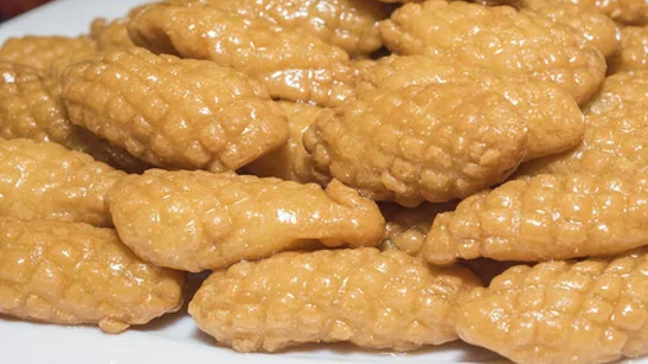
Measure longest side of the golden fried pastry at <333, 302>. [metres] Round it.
0.08 m.
